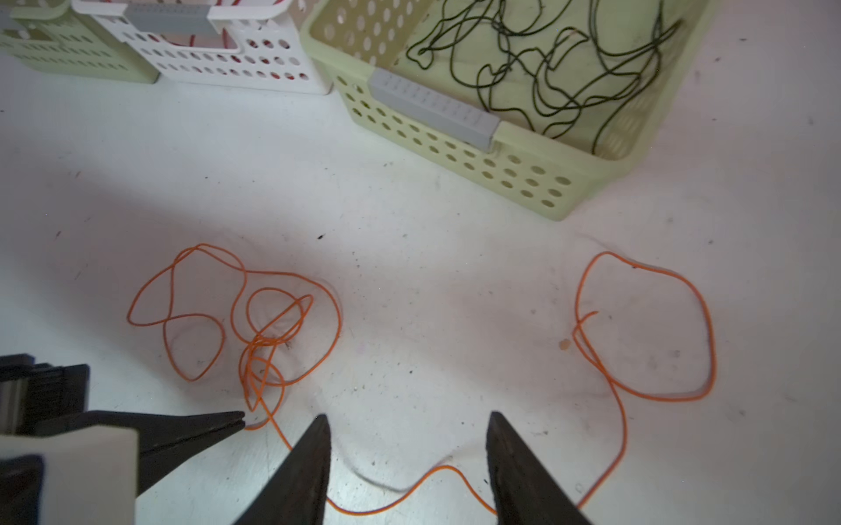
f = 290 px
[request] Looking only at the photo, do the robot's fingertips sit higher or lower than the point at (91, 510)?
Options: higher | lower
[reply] higher
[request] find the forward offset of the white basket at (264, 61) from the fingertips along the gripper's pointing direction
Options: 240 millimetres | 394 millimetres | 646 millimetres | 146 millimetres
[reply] 240 millimetres
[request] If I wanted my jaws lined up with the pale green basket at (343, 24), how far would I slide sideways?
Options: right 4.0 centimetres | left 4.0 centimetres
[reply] left 4.0 centimetres
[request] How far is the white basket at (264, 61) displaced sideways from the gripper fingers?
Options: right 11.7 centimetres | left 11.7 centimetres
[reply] left 11.7 centimetres
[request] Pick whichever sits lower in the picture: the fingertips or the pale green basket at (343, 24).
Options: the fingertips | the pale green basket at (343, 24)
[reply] the fingertips
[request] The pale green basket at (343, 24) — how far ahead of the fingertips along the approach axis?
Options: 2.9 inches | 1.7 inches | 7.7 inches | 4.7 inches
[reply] 7.7 inches
